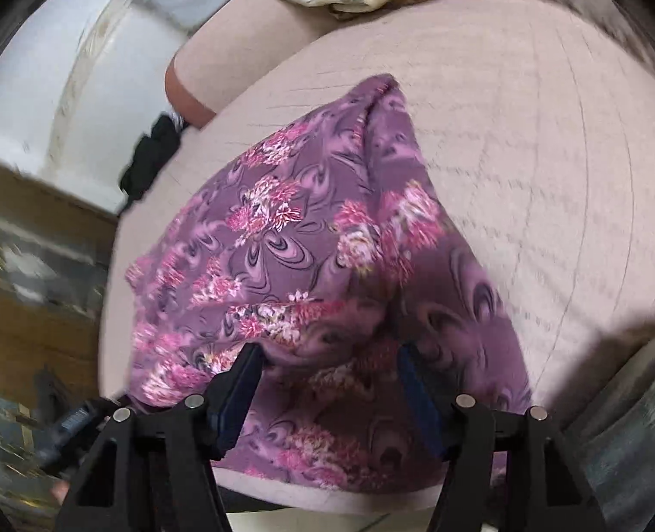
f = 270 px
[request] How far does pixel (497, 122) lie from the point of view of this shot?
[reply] 0.144 m.
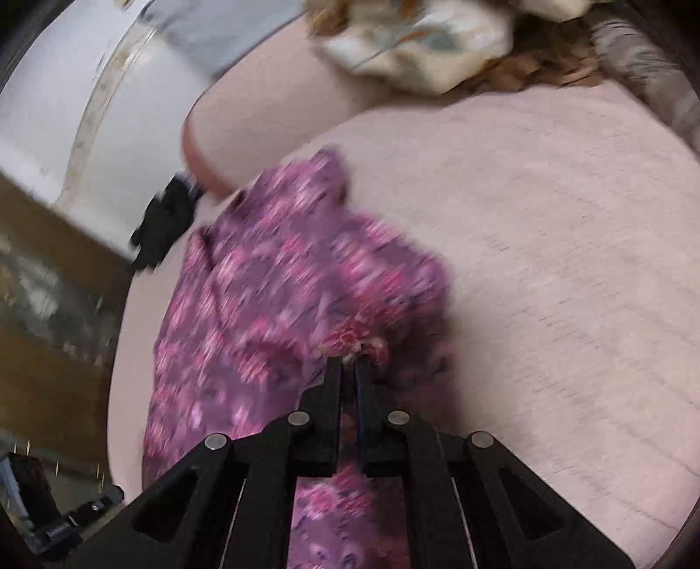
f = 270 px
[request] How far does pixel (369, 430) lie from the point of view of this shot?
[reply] 0.077 m.
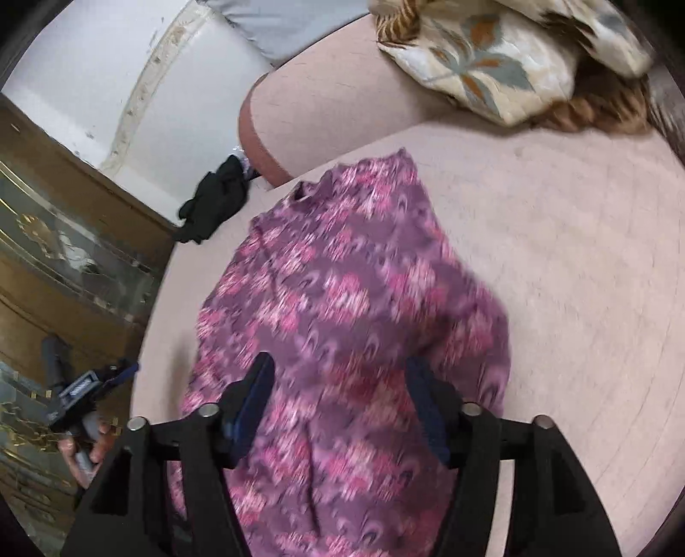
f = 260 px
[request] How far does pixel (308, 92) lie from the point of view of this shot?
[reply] 0.400 m.
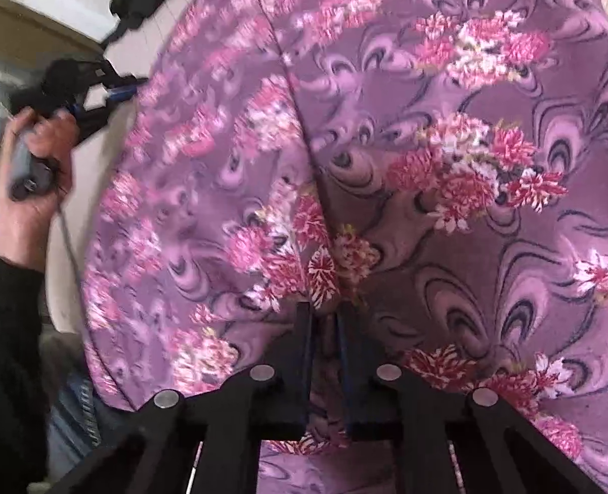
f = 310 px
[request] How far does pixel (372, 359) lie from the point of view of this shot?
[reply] 0.089 m.
